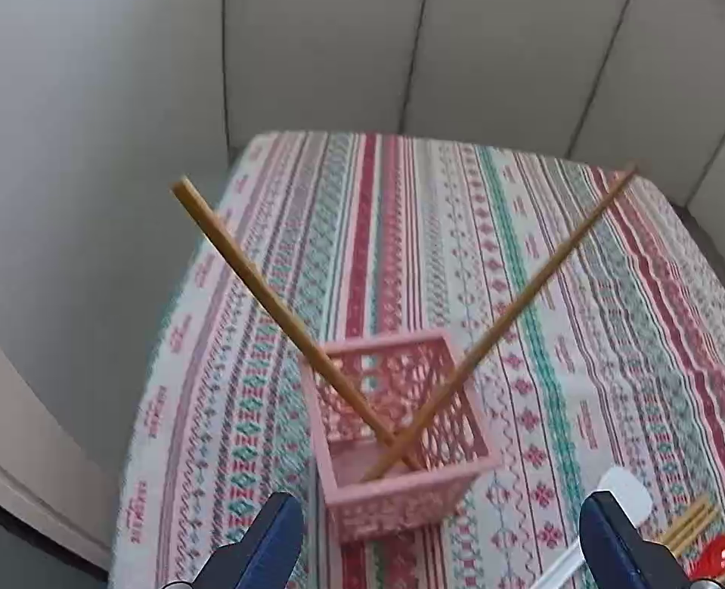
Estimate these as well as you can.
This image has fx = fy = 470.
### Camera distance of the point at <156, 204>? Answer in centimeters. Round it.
Estimated at 71 cm.

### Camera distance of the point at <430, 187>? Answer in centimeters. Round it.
Estimated at 52 cm.

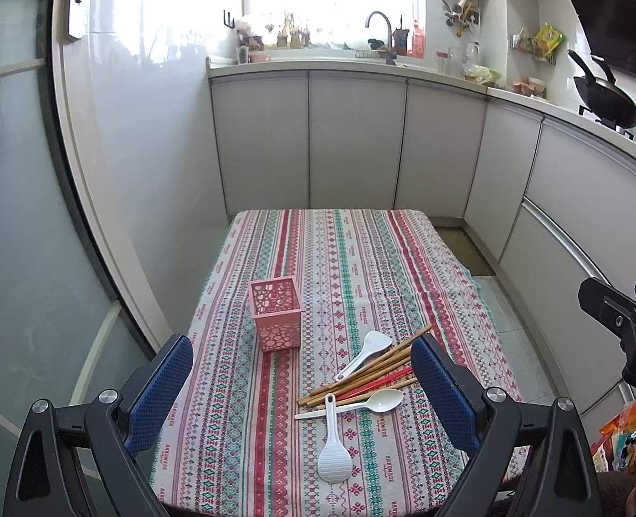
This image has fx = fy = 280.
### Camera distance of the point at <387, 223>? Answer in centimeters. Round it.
Estimated at 80 cm.

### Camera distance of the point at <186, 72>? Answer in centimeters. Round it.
Estimated at 71 cm.

